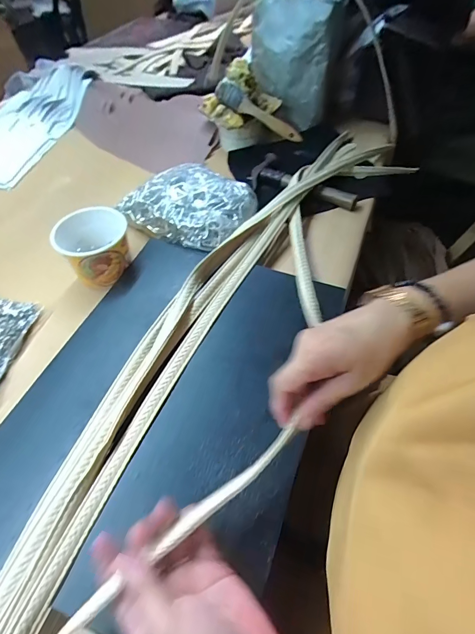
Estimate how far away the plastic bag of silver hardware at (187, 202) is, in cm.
54.8
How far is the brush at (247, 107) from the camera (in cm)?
62.2
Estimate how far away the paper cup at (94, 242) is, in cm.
48.3
